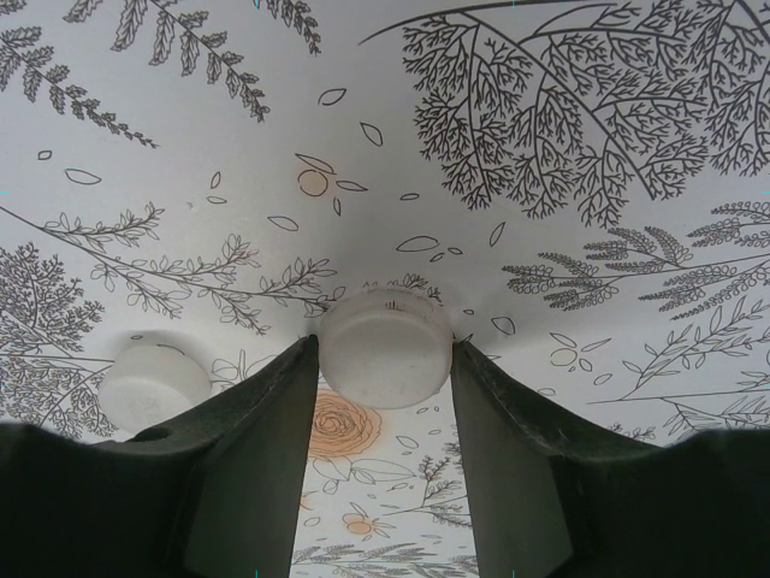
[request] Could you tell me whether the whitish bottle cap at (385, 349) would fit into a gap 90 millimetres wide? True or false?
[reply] True.
